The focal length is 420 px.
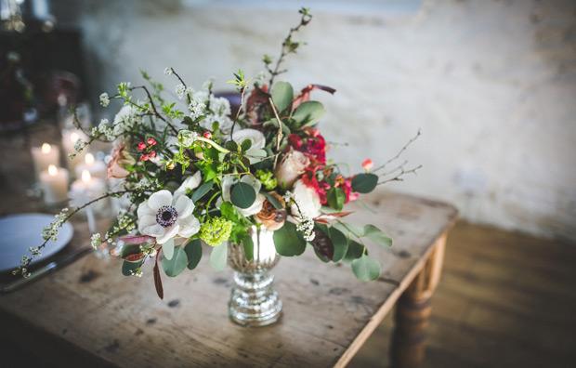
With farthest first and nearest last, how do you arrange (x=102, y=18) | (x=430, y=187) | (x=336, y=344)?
(x=102, y=18) → (x=430, y=187) → (x=336, y=344)

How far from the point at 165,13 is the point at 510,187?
9.03 feet

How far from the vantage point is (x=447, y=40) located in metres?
2.34

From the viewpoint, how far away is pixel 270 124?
75 cm

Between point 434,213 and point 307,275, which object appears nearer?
point 307,275

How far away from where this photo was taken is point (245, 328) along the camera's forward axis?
0.83m

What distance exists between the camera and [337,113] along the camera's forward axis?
280 cm

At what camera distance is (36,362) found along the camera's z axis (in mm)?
1107

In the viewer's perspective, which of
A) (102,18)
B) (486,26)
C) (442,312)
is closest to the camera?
(442,312)

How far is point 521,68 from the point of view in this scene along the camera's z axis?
2.19m

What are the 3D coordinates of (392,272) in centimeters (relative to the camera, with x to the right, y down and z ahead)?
(25, 21, 100)

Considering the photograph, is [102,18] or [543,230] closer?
[543,230]

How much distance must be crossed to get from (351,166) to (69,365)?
7.65ft

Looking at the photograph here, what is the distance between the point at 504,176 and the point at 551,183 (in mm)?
233

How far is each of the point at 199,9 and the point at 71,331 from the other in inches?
111

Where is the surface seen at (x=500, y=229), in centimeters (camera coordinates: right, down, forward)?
(125, 27, 248)

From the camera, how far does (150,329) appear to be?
2.74 ft

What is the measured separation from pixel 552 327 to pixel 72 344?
5.82 ft

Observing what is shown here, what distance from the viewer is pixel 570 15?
203cm

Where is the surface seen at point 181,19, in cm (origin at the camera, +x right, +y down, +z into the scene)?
(-82, -127, 324)

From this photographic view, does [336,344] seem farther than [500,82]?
No

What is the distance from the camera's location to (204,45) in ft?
10.6

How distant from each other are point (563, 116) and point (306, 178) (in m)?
2.05
